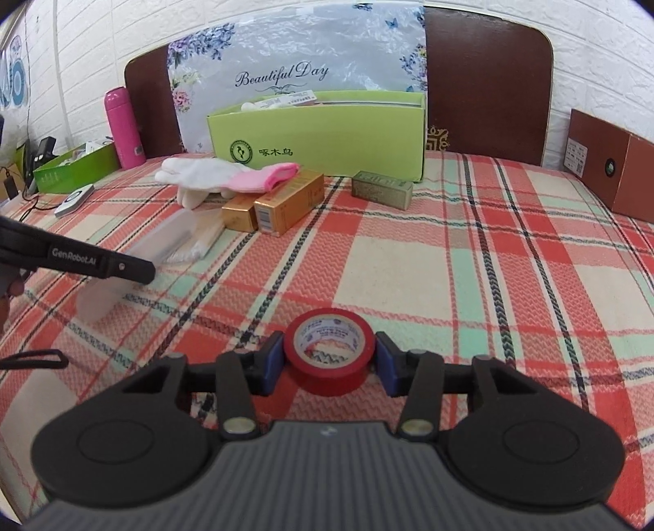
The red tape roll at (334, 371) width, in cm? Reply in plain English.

The estimated width of the red tape roll at (334, 371) is 3.9 centimetres.

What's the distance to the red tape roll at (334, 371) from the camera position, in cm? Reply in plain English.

Measured from the camera, the red tape roll at (334, 371) is 12.3 centimetres away.

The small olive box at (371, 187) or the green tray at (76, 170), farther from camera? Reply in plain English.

From the camera's viewpoint, the farther of the small olive box at (371, 187) and the green tray at (76, 170) is the green tray.

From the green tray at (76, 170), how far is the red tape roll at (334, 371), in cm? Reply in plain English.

The real-world distance between the green tray at (76, 170) and the red tape roll at (334, 371) is approximately 68.4 centimetres.

